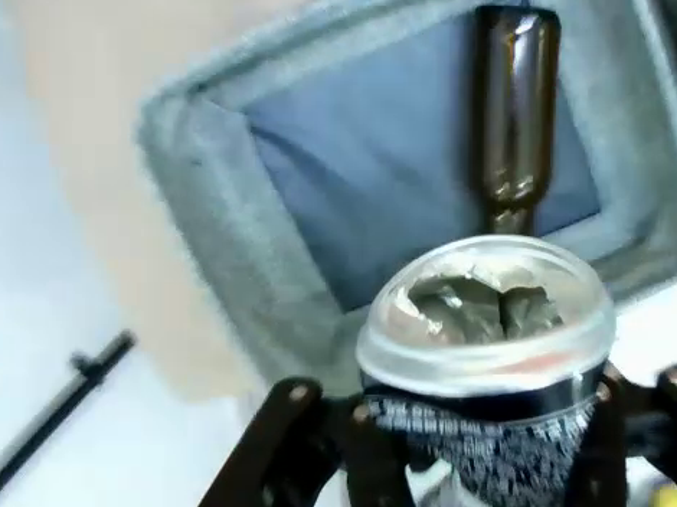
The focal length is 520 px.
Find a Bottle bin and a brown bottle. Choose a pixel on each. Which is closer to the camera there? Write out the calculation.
Bottle bin: pixel (203, 183), depth ≈ 32.2 cm
Brown bottle: pixel (517, 104), depth ≈ 28.5 cm
Comparison: 28.5 < 32.2
Answer: brown bottle
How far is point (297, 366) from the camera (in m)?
0.330
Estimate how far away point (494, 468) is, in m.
0.087
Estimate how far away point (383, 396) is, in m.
0.096
